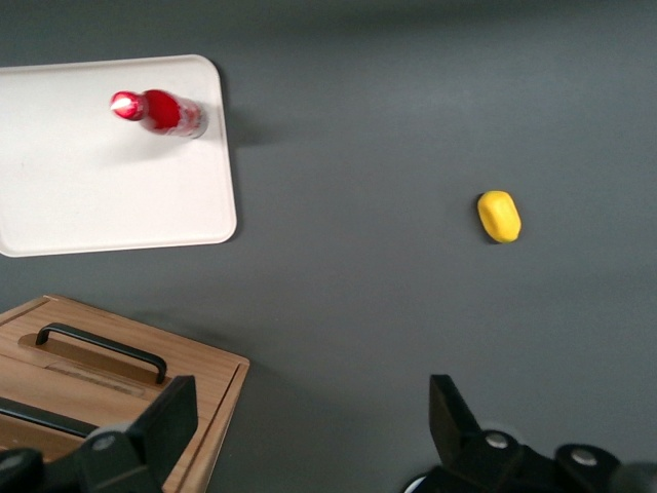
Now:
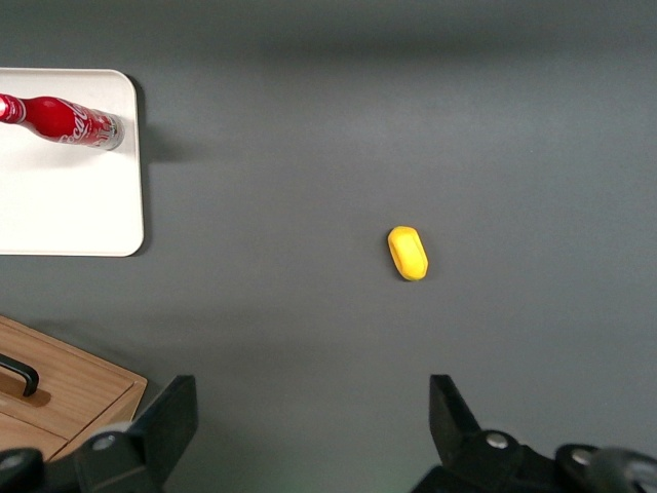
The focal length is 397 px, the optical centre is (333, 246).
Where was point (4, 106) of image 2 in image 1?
[130, 103]
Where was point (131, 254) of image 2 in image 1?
[225, 240]
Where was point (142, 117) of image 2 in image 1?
[226, 102]
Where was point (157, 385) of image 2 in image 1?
[258, 364]
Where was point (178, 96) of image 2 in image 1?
[260, 76]
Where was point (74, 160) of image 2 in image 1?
[160, 151]
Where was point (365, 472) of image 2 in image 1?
hidden
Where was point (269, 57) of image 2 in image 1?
[351, 28]
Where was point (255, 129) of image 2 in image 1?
[340, 105]
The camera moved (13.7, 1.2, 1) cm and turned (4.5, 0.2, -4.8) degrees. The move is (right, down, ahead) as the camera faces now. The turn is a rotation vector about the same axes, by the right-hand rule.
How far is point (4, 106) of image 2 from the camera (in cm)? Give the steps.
Match in image 1: (130, 103)
Lens distortion: small
Corrected for the turn = (130, 103) rotated by (-4.5, -0.2, 4.8) degrees = (145, 121)
Parallax in x = 145 − 4 = 141 px
Pixels from centre = 145 − 333 = -188 px
Depth = (focal length × move right − pixels from centre × move ahead) / parallax = (397 × 13.7 − (-188) × 1) / 141 = (5438.9 − (-188)) / 141 = 5626.9 / 141 = 39.9 cm
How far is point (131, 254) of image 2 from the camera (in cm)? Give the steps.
Match in image 1: (225, 240)
Lens distortion: small
Corrected for the turn = (225, 240) rotated by (-4.5, -0.2, 4.8) degrees = (223, 262)
Parallax in x = 223 − 131 = 92 px
Pixels from centre = 223 − 333 = -110 px
Depth = (focal length × move right − pixels from centre × move ahead) / parallax = (397 × 13.7 − (-110) × 1) / 92 = (5438.9 − (-110)) / 92 = 5548.9 / 92 = 60.3 cm
